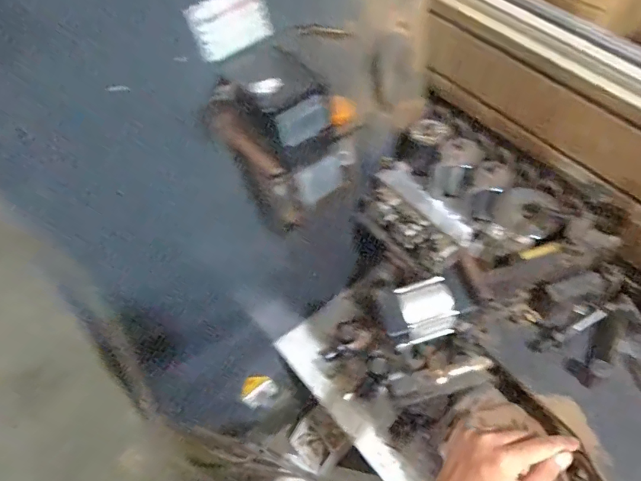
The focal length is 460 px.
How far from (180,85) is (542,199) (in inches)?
20.88

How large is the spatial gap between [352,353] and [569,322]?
472 mm

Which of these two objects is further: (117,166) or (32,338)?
(32,338)

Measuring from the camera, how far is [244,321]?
3.222 feet

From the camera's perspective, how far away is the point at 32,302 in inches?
61.95

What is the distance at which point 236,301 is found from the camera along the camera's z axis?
0.949 m

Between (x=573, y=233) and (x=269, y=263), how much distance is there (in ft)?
1.859

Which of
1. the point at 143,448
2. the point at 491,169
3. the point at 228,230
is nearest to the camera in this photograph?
the point at 491,169

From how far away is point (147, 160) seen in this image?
67.3 cm

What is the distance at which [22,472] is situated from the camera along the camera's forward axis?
1.569 m

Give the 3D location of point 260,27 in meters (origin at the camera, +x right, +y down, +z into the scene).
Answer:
(-0.063, -0.243, 0.577)

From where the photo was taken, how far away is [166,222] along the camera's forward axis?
2.521ft

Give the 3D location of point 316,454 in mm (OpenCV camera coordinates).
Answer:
(-12, 664, 1384)

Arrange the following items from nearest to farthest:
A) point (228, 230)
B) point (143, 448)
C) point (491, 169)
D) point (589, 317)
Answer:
point (589, 317) → point (491, 169) → point (228, 230) → point (143, 448)

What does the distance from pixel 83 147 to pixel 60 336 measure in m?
1.247

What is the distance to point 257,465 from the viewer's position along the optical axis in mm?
1378

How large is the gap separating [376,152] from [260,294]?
1.205ft

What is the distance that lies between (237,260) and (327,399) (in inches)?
13.44

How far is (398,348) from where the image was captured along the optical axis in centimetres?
61.0

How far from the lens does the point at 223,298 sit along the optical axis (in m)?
0.937

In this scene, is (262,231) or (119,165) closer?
(119,165)

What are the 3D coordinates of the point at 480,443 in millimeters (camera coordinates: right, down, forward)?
(156, 198, 414)

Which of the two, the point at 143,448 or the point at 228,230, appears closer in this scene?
the point at 228,230
